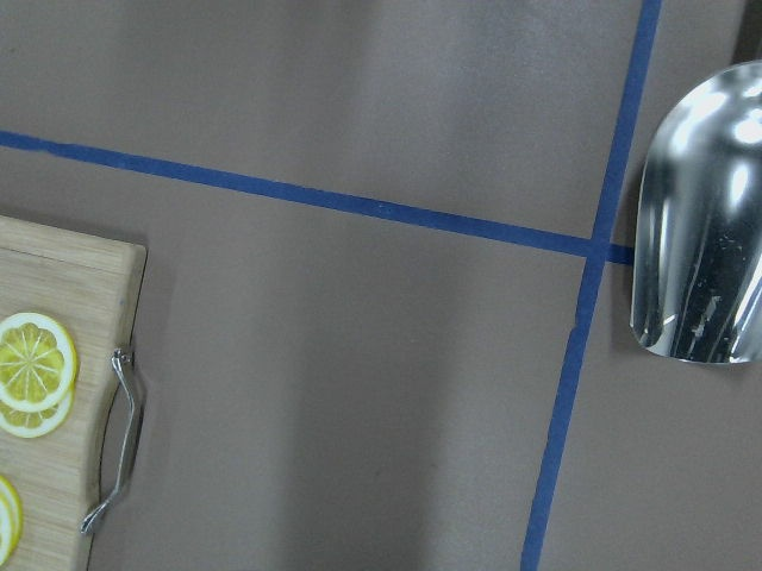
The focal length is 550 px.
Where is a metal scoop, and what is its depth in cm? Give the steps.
Position in the image: (697, 282)
Edges: (696, 88), (696, 361)
Size in the image = 361 - 88 = 273 px
Physical size ≈ 13.7 cm
Distance from the camera = focal length · physical size / size in the image = 550 · 13.7 / 273 = 27.6 cm
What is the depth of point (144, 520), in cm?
34.1
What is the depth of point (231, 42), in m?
0.33
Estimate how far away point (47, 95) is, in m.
0.35
